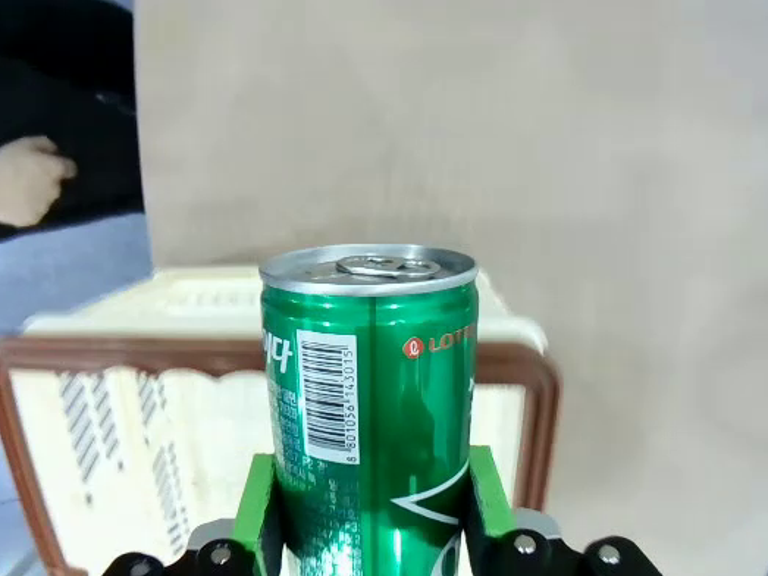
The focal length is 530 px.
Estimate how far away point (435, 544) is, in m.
0.12
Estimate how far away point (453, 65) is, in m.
0.34
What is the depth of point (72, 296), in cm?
134.0
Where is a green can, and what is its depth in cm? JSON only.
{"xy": [370, 400], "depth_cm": 10.9}
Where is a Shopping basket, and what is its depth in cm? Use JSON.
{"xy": [24, 415], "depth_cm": 21.8}
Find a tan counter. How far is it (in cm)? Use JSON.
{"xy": [495, 149], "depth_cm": 34.9}
